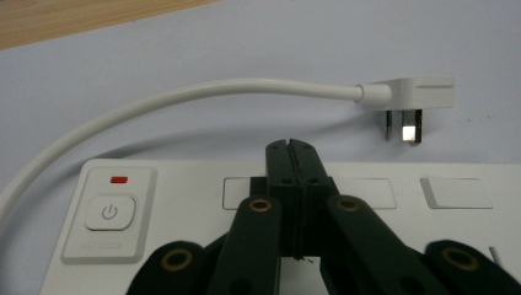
How wide is the power button near <111, 210>, so I know how far to open the claw? (Unit: millimetres)
About 18 mm.
Given the power button near <111, 210> and the plug near <407, 95>, return the one closer to the camera.
The power button.
